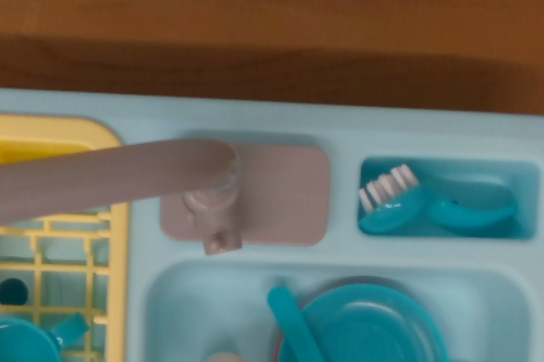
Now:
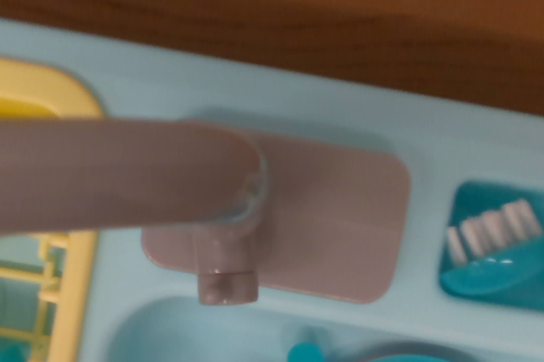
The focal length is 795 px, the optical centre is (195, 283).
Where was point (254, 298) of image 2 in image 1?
[240, 246]
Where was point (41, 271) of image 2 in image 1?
[85, 263]
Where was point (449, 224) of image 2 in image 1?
[359, 187]
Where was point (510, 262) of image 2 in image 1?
[400, 205]
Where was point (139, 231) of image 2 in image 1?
[157, 220]
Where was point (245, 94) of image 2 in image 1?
[214, 120]
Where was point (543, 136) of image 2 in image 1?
[410, 122]
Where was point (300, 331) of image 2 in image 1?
[273, 280]
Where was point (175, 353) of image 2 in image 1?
[188, 308]
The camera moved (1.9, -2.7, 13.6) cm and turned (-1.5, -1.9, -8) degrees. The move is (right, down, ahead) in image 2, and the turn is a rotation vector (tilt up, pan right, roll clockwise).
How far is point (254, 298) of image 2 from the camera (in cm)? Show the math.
In image 1: (240, 246)
Lens distortion: small
Without the rotation = (240, 246) rotated by (1.5, 1.9, 8) degrees = (273, 234)
Disparity in y = 234 − 298 = -64 px
Pixels from centre = 234 − 283 = -49 px
Depth = (focal length × move down − pixels from centre × move ahead) ÷ disparity = (795 × (-2.7) − (-49) × 13.6) ÷ (-64) = (-2146.5 − (-666.4)) ÷ (-64) = -1480.1 ÷ (-64) = 23.1 cm
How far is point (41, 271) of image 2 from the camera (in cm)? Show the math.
In image 1: (85, 263)
Lens distortion: small
Without the rotation = (85, 263) rotated by (1.5, 1.9, 8) degrees = (117, 229)
Disparity in x = 117 − 41 = 76 px
Pixels from centre = 117 − 195 = -78 px
Depth = (focal length × move right − pixels from centre × move ahead) ÷ disparity = (795 × 1.9 − (-78) × 13.6) ÷ 76 = (1510.5 − (-1060.8)) ÷ 76 = 2571.3 ÷ 76 = 33.8 cm
